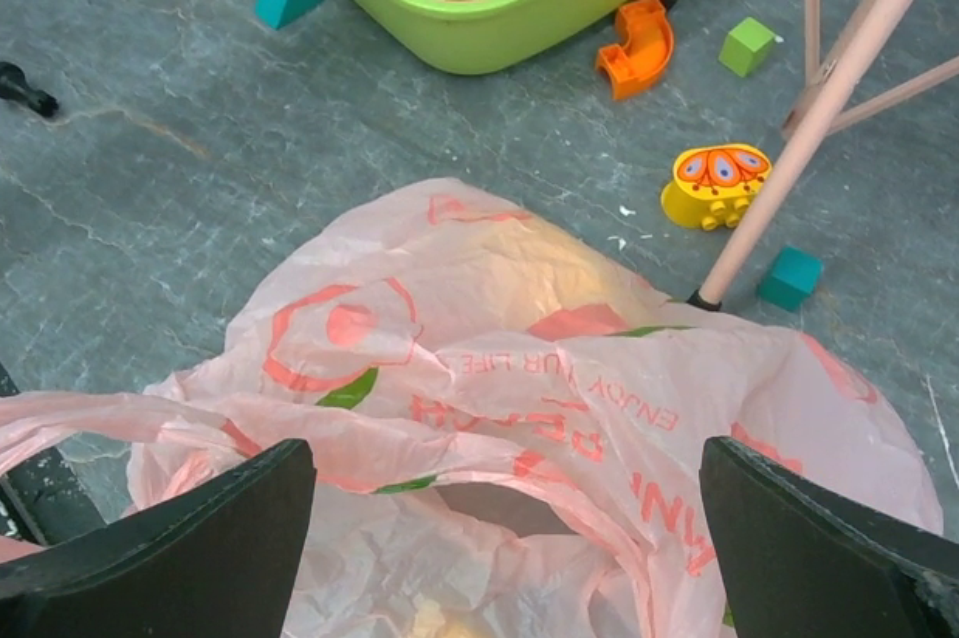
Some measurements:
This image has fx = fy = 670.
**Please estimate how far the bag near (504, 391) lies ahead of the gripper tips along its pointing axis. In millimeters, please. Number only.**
75

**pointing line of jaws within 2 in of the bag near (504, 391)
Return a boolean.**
False

